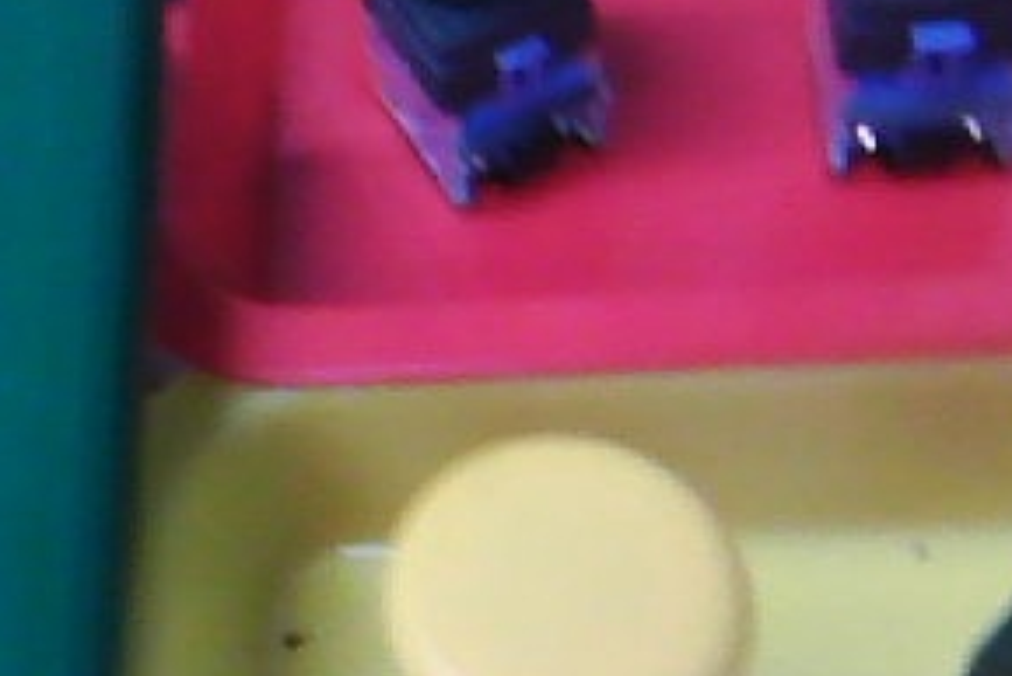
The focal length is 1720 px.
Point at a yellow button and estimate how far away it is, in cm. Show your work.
Location: (569, 597)
Endpoints: (386, 611), (747, 611)
Apparent size = 747 - 386 = 361 px
True size ~ 3.7 cm
Depth = focal length * true size / apparent size = 1720 * 3.7 / 361 = 17.6 cm
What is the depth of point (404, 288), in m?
0.294
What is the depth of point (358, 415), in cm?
25.6
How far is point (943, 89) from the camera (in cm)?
27.1
